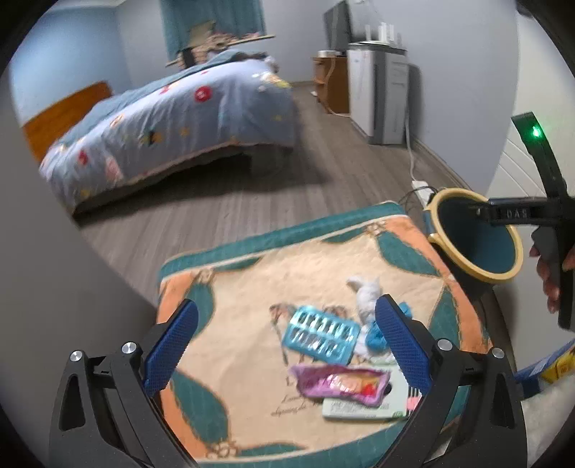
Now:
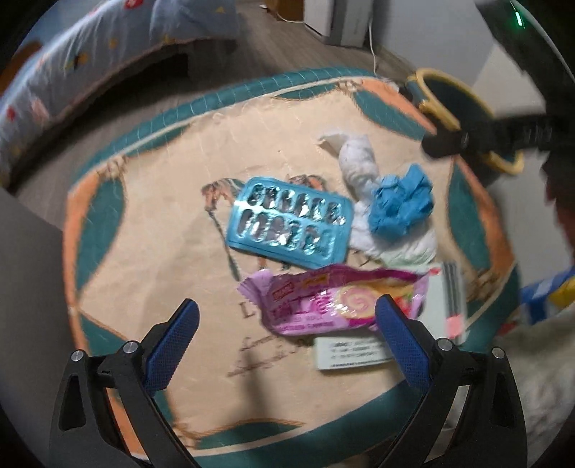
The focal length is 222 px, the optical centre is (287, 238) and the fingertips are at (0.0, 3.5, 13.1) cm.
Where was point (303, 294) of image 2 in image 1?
[320, 376]
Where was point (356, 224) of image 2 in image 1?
[359, 340]
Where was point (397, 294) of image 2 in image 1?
[370, 381]
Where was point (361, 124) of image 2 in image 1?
[378, 264]
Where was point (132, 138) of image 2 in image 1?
[219, 254]
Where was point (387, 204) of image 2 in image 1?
[376, 331]
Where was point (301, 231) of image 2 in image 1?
[326, 342]
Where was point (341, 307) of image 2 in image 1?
[339, 384]
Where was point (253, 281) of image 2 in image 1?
[295, 367]
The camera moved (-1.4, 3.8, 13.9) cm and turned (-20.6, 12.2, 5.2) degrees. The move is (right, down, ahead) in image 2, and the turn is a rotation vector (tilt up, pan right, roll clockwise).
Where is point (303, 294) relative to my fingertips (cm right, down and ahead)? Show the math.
In image 1: (320, 376)
Lens distortion: too large to triangulate
Depth: about 13.3 cm
Right of the camera: about 1.0 cm
Down from the camera: about 3.5 cm
Offset = (right, down, depth) - fingertips = (1.0, 3.5, 13.3) - (0.0, 3.5, 13.1) = (1.0, 0.0, 0.2) cm
Between the fingers? yes
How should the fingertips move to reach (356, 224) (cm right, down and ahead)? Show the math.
In image 1: (359, 340)
Lens distortion: too large to triangulate
Depth: about 17.8 cm
Right of the camera: about 5.7 cm
Down from the camera: about -1.1 cm
Offset = (right, down, depth) - fingertips = (5.7, -1.1, 17.8) - (0.0, 3.5, 13.1) = (5.7, -4.6, 4.7) cm
Between the fingers? no
